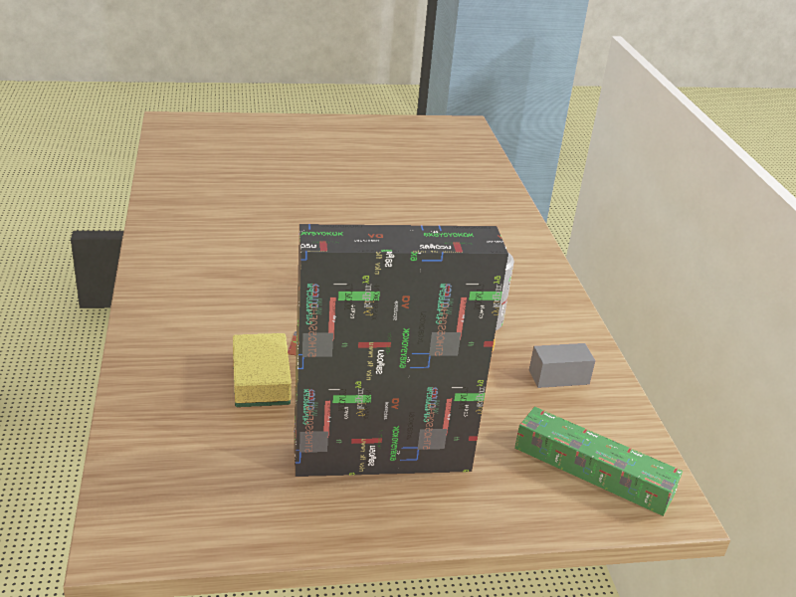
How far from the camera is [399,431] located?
41.09 inches

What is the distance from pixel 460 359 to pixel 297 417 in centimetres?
18.8

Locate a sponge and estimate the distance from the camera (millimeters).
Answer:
[261,370], 1162 millimeters

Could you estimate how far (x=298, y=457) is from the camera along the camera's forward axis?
1047 mm

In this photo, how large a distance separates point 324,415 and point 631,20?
3916mm

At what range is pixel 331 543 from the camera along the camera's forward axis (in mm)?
986

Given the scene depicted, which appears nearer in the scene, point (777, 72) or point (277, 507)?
point (277, 507)

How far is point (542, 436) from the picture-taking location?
1.100 meters

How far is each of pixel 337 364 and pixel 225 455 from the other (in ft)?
0.673

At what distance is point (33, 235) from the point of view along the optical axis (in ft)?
9.910

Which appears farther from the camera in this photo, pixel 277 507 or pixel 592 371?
pixel 592 371

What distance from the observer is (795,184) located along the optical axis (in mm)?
3825

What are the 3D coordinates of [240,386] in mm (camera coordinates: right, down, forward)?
(-192, 107, 1137)

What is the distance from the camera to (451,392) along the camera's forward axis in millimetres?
1021

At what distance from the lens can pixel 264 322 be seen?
1.310 meters

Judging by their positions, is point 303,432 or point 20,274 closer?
point 303,432

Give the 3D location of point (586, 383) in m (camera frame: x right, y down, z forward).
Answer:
(0.252, 0.114, 1.248)

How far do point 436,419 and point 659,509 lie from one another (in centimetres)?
27.4

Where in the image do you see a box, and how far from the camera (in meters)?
(598, 460), 1.072 meters
